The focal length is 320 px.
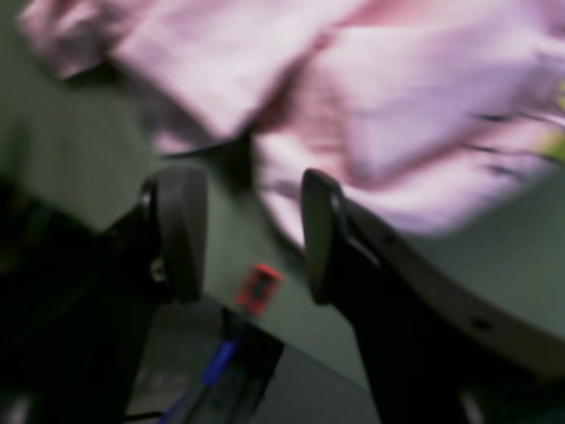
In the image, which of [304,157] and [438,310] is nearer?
[438,310]

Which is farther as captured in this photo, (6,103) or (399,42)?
(6,103)

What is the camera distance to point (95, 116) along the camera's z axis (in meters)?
0.25

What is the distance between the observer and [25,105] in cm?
25.8

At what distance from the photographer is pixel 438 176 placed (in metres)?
0.18

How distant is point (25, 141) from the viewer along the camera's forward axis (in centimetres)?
25.5

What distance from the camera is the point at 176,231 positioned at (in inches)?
3.38

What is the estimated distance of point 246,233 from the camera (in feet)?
0.76

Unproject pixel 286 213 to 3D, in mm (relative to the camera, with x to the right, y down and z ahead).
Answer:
(2, 1, 203)

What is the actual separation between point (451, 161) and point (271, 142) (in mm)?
102

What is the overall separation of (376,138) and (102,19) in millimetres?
213

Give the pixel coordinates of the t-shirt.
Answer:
(346, 106)

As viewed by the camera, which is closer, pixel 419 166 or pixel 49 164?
pixel 419 166

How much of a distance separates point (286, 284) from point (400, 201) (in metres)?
0.10

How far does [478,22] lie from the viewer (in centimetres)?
18.0

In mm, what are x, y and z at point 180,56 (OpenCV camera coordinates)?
(-70, -106, 214)

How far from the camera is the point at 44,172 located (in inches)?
9.85

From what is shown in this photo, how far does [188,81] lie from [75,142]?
0.12m
